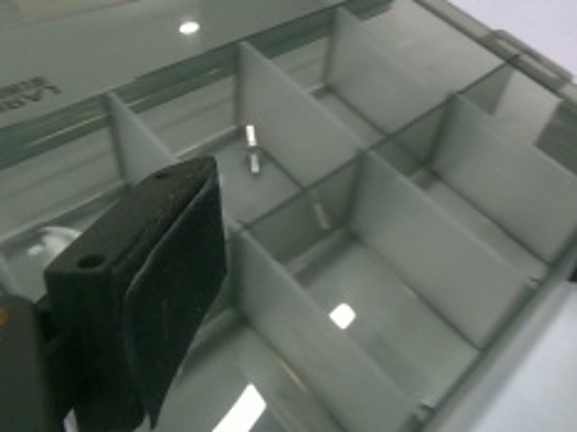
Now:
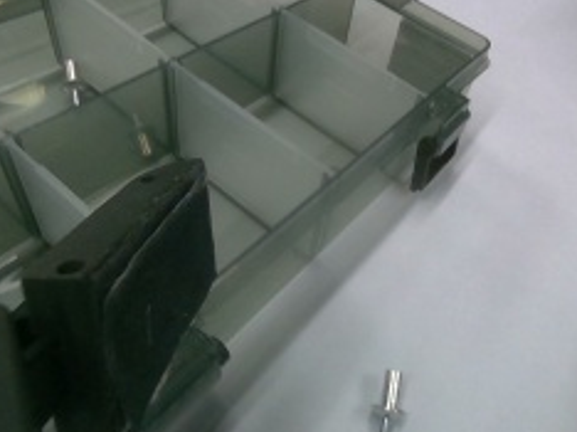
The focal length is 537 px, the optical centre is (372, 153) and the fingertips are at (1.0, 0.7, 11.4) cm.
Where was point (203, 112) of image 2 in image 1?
[394, 200]
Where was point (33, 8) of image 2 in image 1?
[224, 75]
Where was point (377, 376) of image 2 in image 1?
out of view
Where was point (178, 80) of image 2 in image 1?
[372, 166]
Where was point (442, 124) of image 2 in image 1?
out of view
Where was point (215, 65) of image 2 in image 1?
[394, 147]
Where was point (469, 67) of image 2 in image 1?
out of view
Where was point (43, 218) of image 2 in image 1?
[253, 297]
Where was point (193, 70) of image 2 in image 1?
[385, 158]
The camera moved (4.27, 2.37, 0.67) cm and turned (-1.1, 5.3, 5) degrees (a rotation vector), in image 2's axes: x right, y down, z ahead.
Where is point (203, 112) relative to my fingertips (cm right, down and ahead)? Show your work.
Same point in image 1: (394, 200)
Lens distortion: small
Without the rotation = (394, 200) rotated by (1.1, -5.3, -5) degrees = (348, 190)
Disparity in x = 348 - 203 = 145 px
Pixels from centre = 348 - 372 = -24 px
Depth = (focal length · move right - pixels from centre · move ahead) / disparity = (537 · 4.27 - (-24) · 0.67) / 145 = (2292.99 - (-16.08)) / 145 = 2309.07 / 145 = 15.9 cm
Right of the camera = (x - centre x) · depth / focal length = (203 - 372) · 15.9 / 537 = -5.0 cm
Down from the camera = (y - centre y) · depth / focal length = (112 - 153) · 15.9 / 537 = -1.2 cm
From the fingertips = (right, down, depth) - fingertips = (-5.0, -1.2, 15.9) - (1.0, 0.7, 11.4) = (-6.0, -1.9, 4.5) cm
Between the fingers? no
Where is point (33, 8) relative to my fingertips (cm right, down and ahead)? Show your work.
Same point in image 1: (224, 75)
Lens distortion: small
Without the rotation = (224, 75) rotated by (1.1, -5.3, -5) degrees = (162, 78)
Disparity in x = 162 - 33 = 129 px
Pixels from centre = 162 - 372 = -210 px
Depth = (focal length · move right - pixels from centre · move ahead) / disparity = (537 · 4.27 - (-210) · 0.67) / 129 = (2292.99 - (-140.7)) / 129 = 2433.69 / 129 = 18.9 cm
Right of the camera = (x - centre x) · depth / focal length = (33 - 372) · 18.9 / 537 = -11.9 cm
Down from the camera = (y - centre y) · depth / focal length = (8 - 153) · 18.9 / 537 = -5.1 cm
From the fingertips = (right, down, depth) - fingertips = (-11.9, -5.1, 18.9) - (1.0, 0.7, 11.4) = (-12.9, -5.8, 7.5) cm
Between the fingers? no
